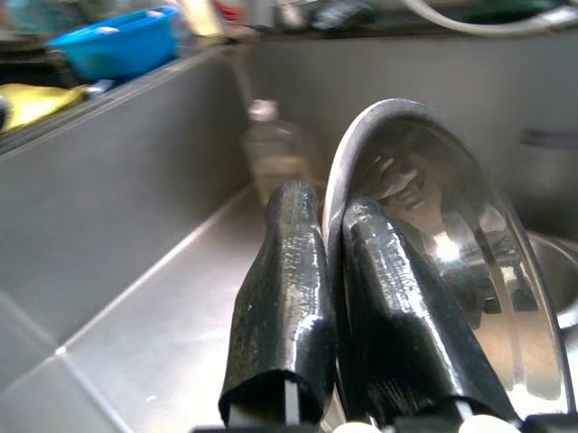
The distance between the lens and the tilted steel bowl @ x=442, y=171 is 16.9 centimeters.
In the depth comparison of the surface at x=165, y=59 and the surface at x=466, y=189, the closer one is the surface at x=466, y=189.
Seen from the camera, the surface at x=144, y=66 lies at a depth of 47.2 centimeters.
